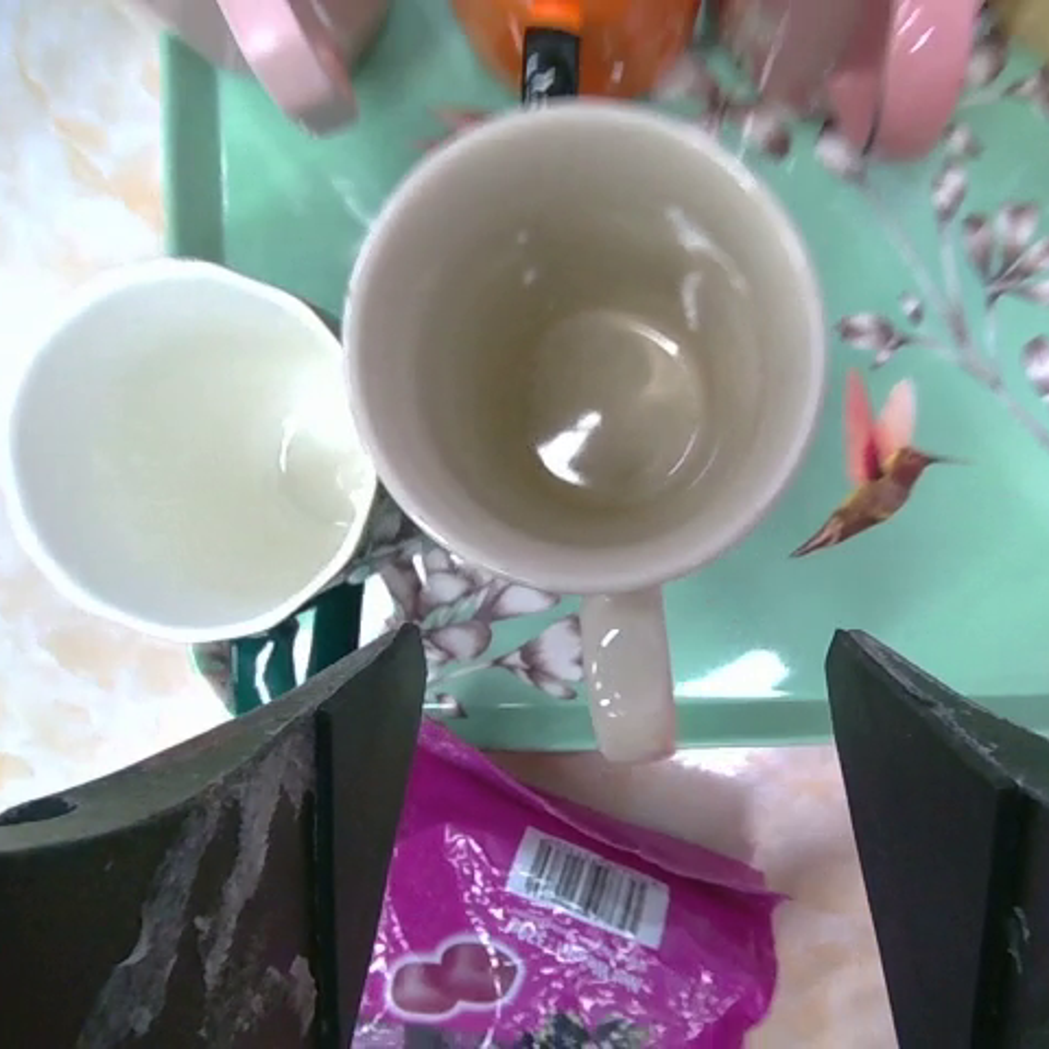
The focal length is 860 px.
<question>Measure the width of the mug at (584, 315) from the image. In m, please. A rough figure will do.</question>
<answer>0.09</answer>
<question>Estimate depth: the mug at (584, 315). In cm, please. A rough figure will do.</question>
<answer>28</answer>
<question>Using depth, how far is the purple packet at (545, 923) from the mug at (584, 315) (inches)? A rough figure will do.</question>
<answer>7</answer>
